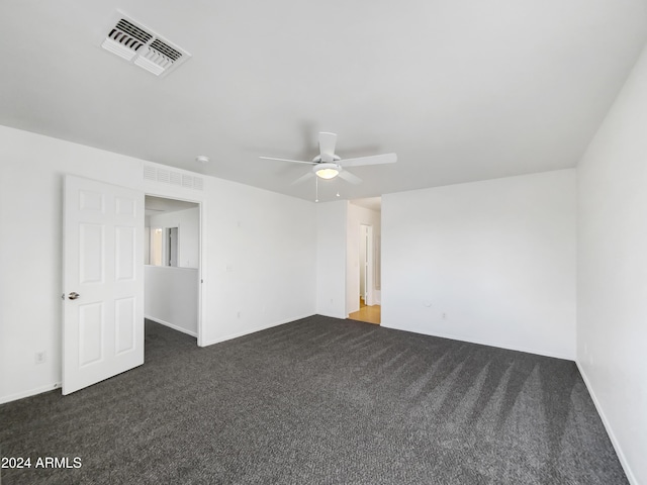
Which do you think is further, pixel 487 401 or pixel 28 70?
pixel 487 401

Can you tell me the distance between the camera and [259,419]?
2199 mm

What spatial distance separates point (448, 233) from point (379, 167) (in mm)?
1881

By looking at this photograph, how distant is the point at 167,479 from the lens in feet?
5.31

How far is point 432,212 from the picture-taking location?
459 cm

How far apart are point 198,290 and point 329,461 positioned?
10.3 ft

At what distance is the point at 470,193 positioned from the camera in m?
4.24

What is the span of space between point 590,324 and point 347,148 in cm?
318

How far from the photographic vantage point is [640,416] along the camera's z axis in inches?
60.0

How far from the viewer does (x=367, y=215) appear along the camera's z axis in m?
6.70

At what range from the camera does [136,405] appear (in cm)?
239

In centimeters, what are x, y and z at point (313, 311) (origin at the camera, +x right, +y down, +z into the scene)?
(-22, 157, 593)

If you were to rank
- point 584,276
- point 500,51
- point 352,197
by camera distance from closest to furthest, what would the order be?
point 500,51 < point 584,276 < point 352,197

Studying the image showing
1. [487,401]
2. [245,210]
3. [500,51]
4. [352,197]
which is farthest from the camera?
[352,197]

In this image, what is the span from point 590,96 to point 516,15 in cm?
122

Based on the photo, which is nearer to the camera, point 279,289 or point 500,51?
point 500,51

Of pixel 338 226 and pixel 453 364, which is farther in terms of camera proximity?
pixel 338 226

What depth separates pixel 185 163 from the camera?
3.44 m

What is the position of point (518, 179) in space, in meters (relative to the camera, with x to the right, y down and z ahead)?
(2.87, -0.93, 3.86)

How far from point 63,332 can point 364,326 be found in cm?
417

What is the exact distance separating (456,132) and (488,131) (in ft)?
0.98

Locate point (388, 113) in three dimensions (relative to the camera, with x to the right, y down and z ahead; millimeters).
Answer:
(540, -1068, 2170)

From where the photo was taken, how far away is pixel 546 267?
3650 mm
